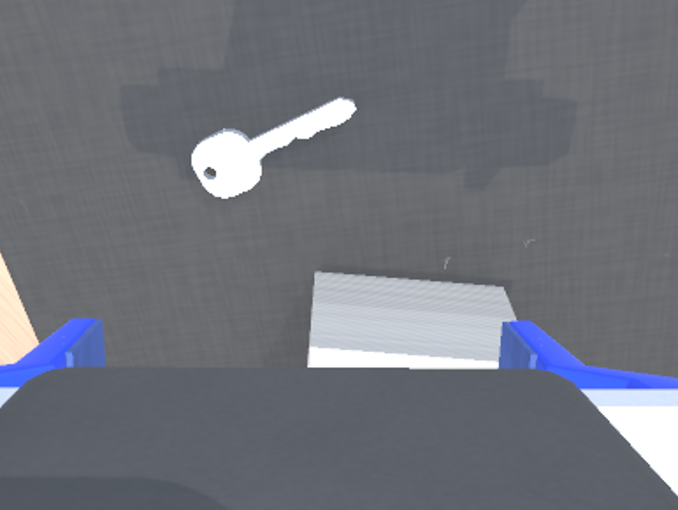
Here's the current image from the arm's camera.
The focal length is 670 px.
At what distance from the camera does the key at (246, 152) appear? 0.190 metres
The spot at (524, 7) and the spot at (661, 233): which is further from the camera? the spot at (661, 233)
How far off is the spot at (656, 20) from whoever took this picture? 0.176 metres
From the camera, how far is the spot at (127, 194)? 0.200 metres
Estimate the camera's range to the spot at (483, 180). 0.198 metres
